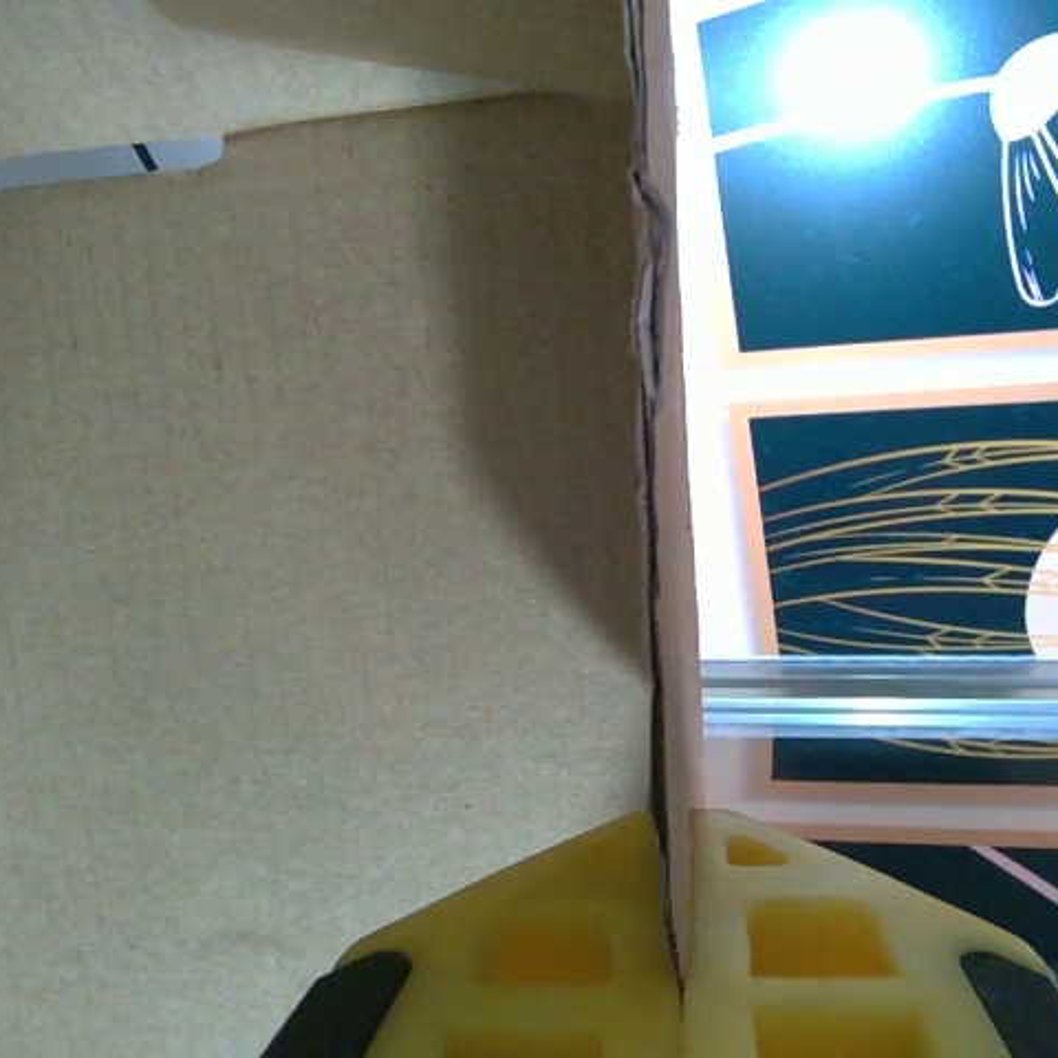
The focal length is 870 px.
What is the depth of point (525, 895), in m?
0.07
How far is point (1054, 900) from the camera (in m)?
0.52
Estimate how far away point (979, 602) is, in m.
0.56
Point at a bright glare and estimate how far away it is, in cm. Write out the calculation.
Position in the image: (851, 71)
Edges: (776, 95), (932, 56)
Apparent size = sqrt((932 - 776)**2 + (95 - 56)**2) = 161 px
Actual size ~ 6.4 cm
Depth = focal length * actual size / apparent size = 870 * 6.4 / 161 = 34.6 cm
